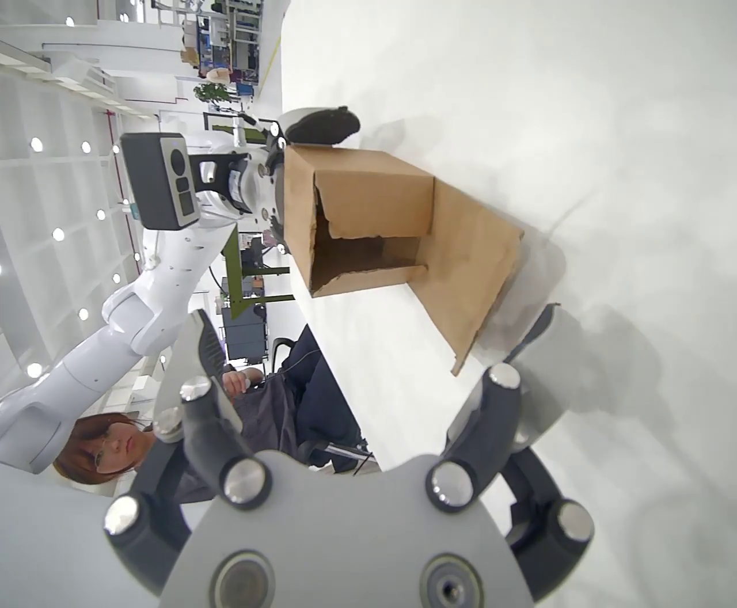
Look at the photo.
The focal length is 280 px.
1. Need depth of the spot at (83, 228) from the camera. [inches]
179.7 in
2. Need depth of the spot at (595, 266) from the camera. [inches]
3.8 in
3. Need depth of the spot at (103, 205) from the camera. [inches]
199.6 in
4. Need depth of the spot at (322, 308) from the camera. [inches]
18.8 in
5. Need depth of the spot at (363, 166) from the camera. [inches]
6.4 in
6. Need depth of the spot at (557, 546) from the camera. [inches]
2.2 in
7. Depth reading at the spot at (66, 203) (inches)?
164.0 in
